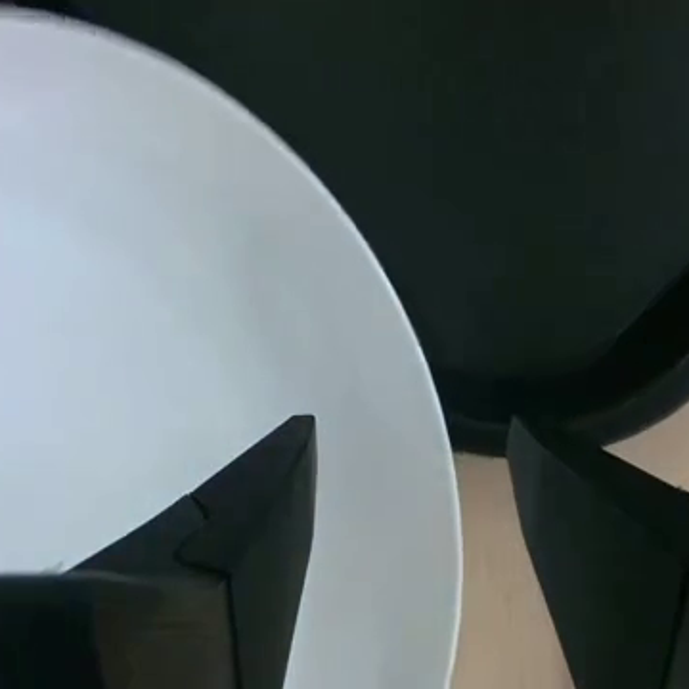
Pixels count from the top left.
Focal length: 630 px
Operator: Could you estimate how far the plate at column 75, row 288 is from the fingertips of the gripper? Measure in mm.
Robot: 142 mm
